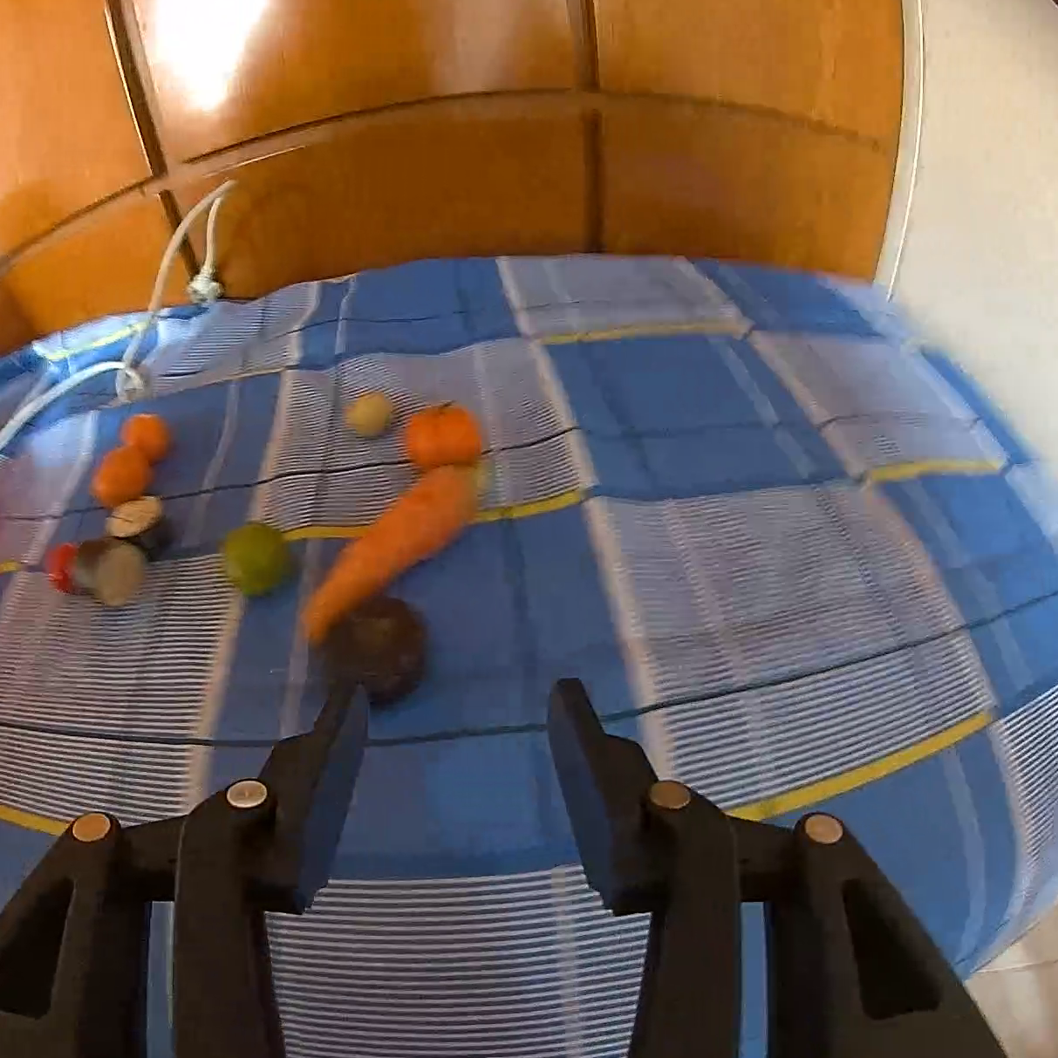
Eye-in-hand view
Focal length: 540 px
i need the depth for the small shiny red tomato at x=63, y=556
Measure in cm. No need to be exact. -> 24 centimetres
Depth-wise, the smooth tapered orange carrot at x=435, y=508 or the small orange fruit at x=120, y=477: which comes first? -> the smooth tapered orange carrot
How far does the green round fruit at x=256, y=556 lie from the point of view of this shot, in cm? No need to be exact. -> 22 centimetres
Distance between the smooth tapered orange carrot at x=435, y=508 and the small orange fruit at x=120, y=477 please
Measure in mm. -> 201 millimetres
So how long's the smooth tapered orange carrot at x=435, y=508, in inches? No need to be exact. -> 4 inches
